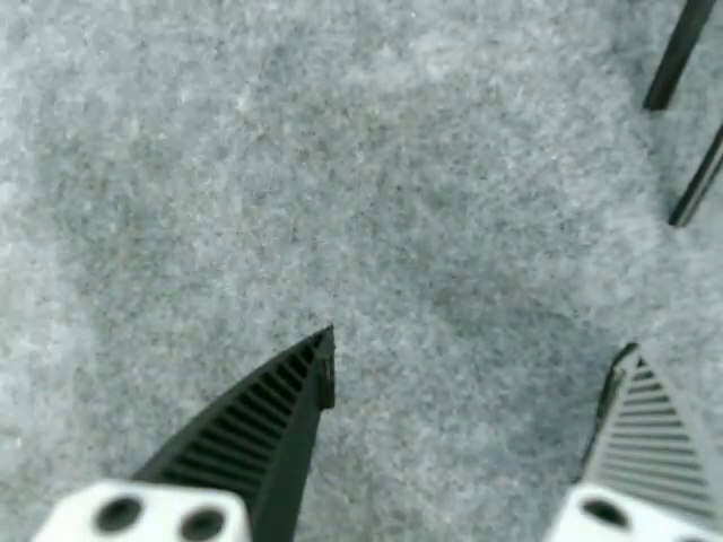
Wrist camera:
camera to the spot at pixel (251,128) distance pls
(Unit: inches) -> approx. 5.3 in
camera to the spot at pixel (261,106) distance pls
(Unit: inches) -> approx. 5.3 in
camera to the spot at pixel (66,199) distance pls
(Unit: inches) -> approx. 5.7 in
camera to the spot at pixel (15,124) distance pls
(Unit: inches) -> approx. 5.8 in
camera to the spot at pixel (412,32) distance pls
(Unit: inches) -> approx. 5.0 in
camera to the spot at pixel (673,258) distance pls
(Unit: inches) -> approx. 4.6 in
